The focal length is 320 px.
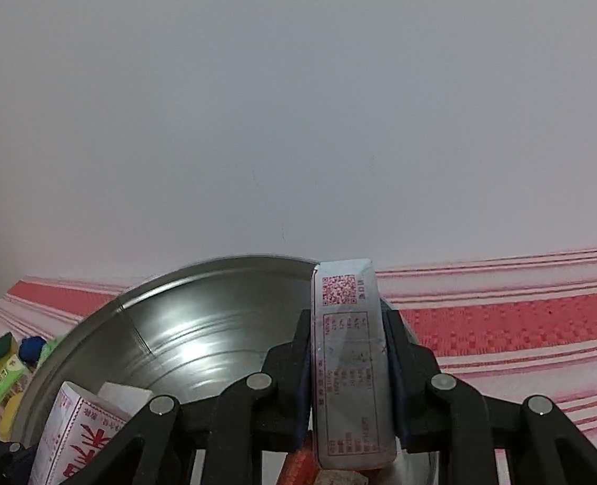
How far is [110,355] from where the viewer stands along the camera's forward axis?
19.5 cm

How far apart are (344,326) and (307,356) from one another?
0.015 metres

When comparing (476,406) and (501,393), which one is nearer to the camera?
(476,406)

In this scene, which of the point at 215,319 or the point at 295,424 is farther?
the point at 215,319

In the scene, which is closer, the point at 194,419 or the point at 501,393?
the point at 194,419

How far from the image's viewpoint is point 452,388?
65 mm

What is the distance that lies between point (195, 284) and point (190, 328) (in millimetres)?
31

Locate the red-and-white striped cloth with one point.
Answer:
(581, 347)

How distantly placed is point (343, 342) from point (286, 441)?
0.037 meters

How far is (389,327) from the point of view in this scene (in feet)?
0.319

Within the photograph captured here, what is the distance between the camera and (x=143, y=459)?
1.95 inches

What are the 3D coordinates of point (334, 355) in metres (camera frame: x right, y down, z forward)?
(0.010, 0.033, 0.090)

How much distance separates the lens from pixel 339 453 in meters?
0.071

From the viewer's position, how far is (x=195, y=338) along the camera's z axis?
0.658 feet

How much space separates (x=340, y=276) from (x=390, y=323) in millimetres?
25

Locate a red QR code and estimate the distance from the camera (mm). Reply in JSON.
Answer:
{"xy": [339, 290], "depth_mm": 107}

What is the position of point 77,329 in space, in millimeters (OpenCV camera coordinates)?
(-166, 65, 191)

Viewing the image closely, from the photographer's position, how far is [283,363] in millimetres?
86

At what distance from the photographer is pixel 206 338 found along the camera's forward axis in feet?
0.653
